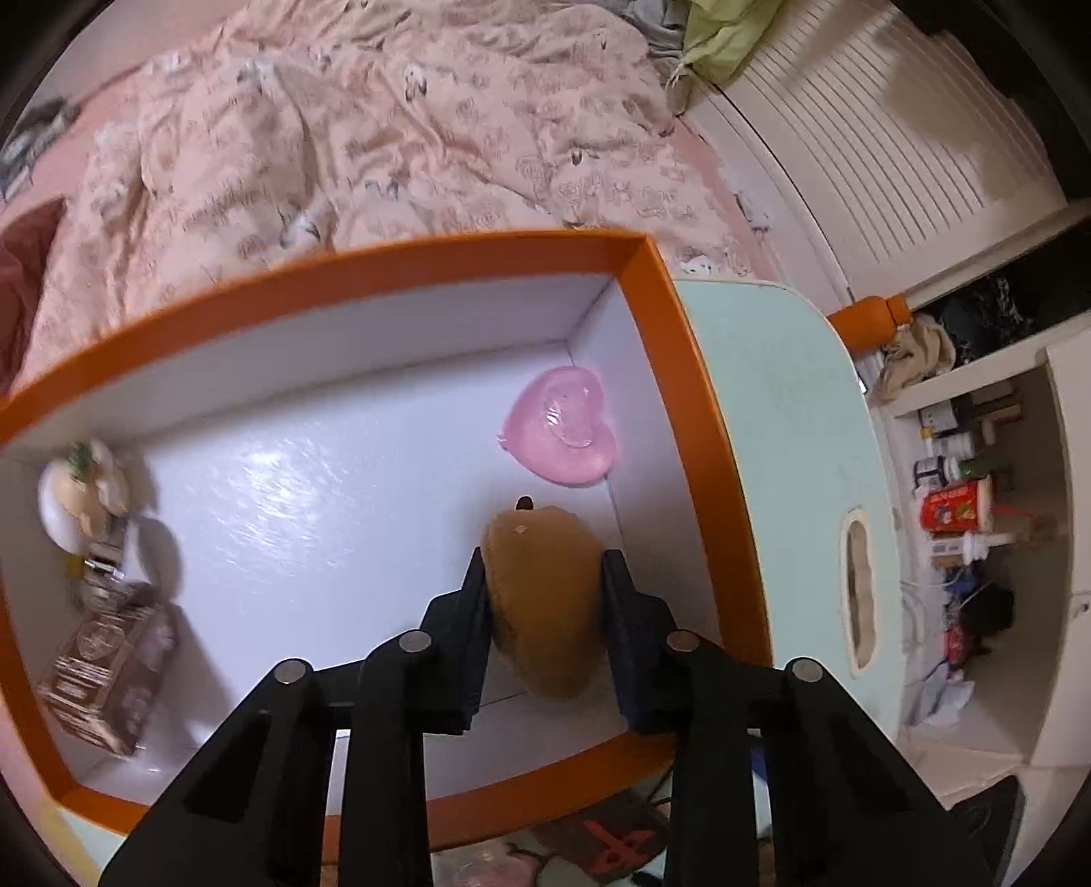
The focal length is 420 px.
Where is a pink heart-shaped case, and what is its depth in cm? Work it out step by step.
Location: (563, 423)
Edges: (520, 393), (615, 459)
Apparent span = √((615 − 520)² + (459 − 393)²) = 116 px
Real span ≈ 3.9 cm
Distance from the camera = focal length × real span / apparent span = 420 × 3.9 / 116 = 14.1 cm
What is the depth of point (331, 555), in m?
0.124
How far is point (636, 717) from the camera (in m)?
0.065
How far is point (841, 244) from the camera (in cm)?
50.2
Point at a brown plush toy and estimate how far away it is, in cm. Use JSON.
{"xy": [541, 600], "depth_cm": 10.2}
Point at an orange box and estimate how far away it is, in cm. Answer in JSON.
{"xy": [671, 369], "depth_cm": 10.3}
